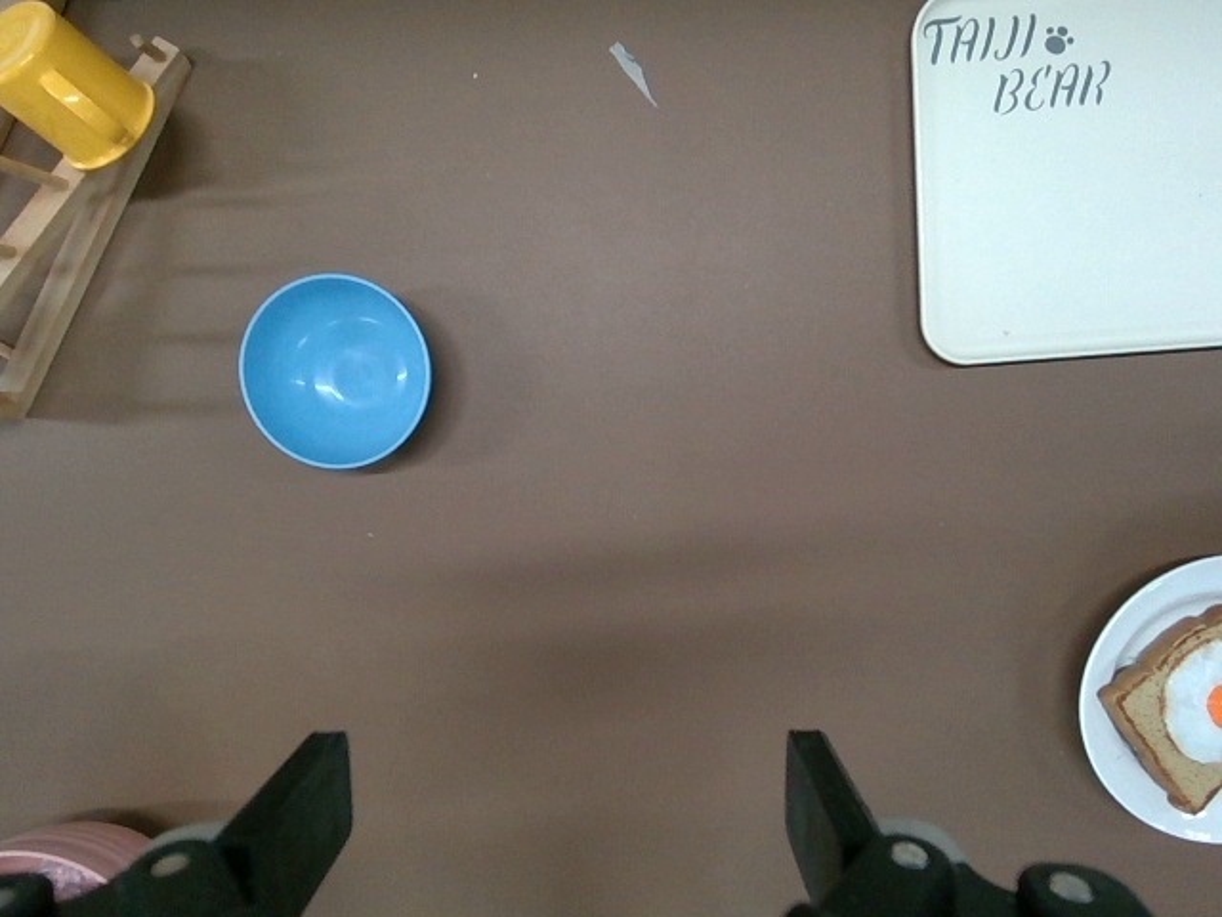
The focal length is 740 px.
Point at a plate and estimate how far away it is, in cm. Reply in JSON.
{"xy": [1180, 593], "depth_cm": 54.9}
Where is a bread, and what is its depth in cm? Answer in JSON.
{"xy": [1135, 696], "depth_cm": 53.6}
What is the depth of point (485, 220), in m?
0.546
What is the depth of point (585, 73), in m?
0.534
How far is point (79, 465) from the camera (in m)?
0.572
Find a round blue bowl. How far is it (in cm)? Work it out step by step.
Pixel: (333, 363)
Edges: (243, 341), (426, 402)
Apparent span = sqrt((426 - 243)^2 + (402 - 341)^2) = 193 px
Physical span: about 12.9 cm
Distance = focal length * physical span / apparent span = 740 * 12.9 / 193 = 49.5 cm
